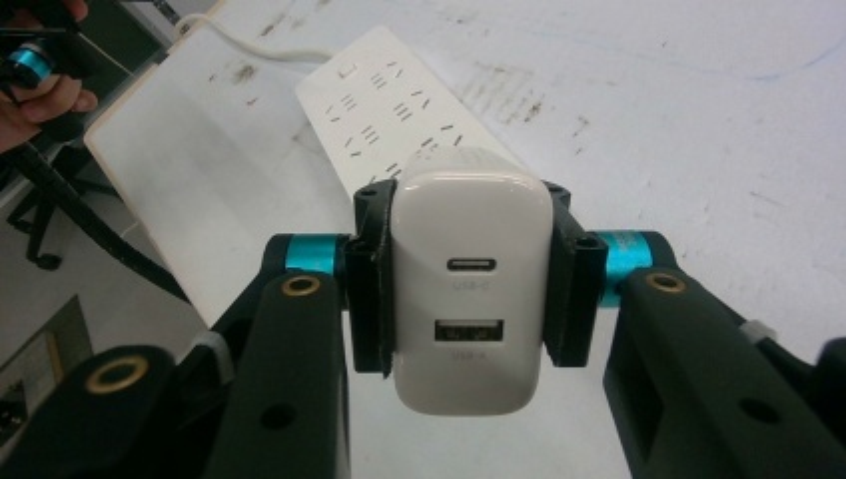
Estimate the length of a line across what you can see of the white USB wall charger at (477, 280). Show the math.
Actual size ≈ 3.1 cm
Edges: (394, 280), (545, 280)
Apparent size = 545 - 394 = 151 px
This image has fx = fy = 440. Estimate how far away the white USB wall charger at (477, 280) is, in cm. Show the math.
Depth = focal length × actual size / apparent size = 440 × 3.1 / 151 = 9.0 cm
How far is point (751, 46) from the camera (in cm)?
23.4
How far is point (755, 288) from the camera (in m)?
0.180
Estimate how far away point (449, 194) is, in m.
0.084
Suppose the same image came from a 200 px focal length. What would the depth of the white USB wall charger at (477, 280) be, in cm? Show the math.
Depth = focal length × actual size / apparent size = 200 × 3.1 / 151 = 4.1 cm
